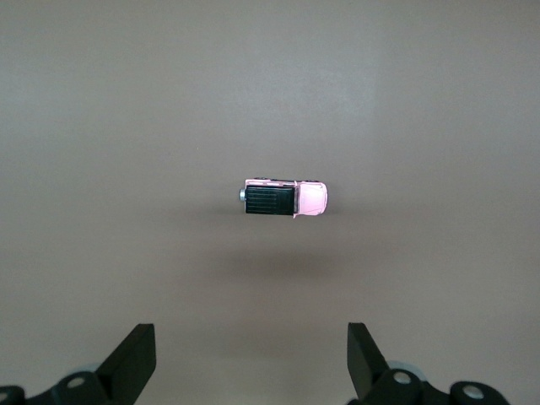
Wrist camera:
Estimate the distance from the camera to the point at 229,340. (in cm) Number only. 57.5
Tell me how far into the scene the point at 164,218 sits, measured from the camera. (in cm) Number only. 54.0
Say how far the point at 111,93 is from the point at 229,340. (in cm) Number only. 45.4
